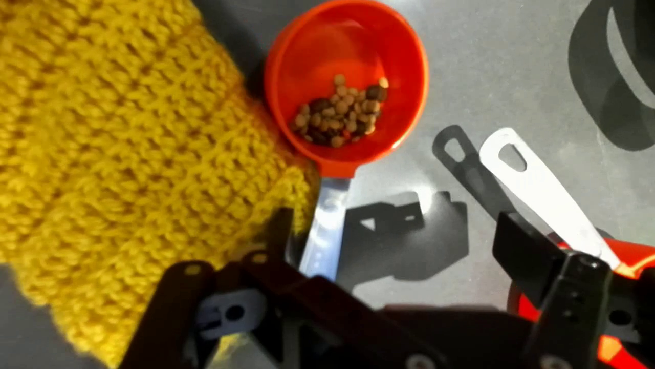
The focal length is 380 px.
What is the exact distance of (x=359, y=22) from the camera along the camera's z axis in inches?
6.33

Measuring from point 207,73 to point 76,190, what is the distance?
60mm

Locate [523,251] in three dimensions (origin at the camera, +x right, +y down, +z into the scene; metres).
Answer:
(0.072, 0.025, 0.139)

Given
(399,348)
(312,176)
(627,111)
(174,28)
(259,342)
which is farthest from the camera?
(627,111)

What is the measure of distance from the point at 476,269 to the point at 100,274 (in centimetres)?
17.5

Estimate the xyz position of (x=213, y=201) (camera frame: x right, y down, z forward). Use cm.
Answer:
(-4.1, 0.6, 13.5)

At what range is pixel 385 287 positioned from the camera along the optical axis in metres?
0.19

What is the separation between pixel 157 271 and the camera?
0.427 feet

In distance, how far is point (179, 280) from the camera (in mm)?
102

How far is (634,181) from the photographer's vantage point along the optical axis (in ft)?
0.73

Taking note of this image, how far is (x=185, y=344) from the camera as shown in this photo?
0.08 meters

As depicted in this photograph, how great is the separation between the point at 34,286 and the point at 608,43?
0.30m

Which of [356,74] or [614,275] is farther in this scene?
[356,74]

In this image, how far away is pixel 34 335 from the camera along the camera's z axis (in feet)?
0.51

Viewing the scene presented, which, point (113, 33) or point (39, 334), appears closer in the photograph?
point (113, 33)

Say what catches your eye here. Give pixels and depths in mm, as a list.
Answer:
- white handle [547, 195]: 159 mm
- yellow knitted cloth [144, 144]: 129 mm
- red measuring cup [332, 45]: 166 mm

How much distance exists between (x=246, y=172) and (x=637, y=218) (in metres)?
0.23

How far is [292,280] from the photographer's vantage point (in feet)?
0.34
